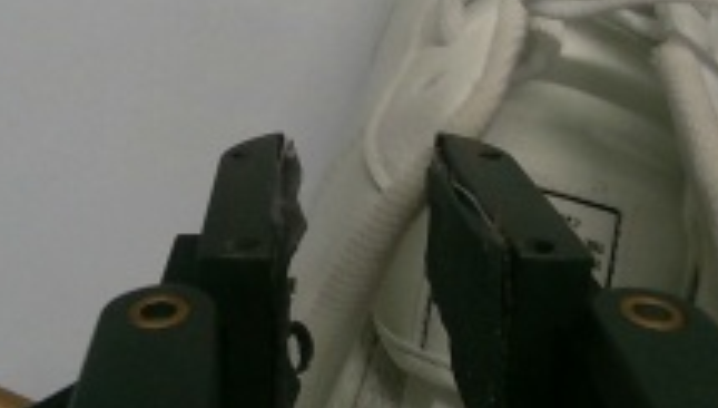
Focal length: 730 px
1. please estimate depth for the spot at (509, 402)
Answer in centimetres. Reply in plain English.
Seen from the camera, the spot at (509, 402) lies at a depth of 8 centimetres.
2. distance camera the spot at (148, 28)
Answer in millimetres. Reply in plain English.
The distance between the lens and the spot at (148, 28) is 245 millimetres.
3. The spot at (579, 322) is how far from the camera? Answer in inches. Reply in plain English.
Along the camera's viewing axis, the spot at (579, 322) is 3 inches out.
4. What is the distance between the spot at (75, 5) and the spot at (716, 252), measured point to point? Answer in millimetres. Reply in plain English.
As the crow flies, the spot at (75, 5) to the spot at (716, 252) is 216 millimetres.
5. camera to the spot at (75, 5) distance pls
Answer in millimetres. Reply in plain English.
From where the picture was taken, the spot at (75, 5) is about 248 millimetres away.
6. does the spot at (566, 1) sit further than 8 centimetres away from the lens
yes
